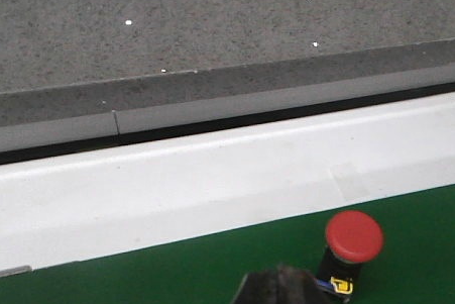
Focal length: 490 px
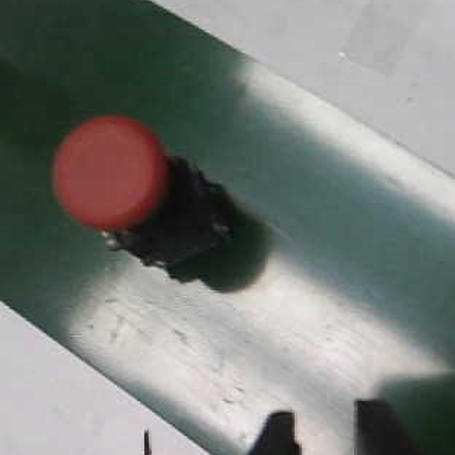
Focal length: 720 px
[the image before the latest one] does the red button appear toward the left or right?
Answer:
Right.
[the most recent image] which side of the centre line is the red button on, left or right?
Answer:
Left.
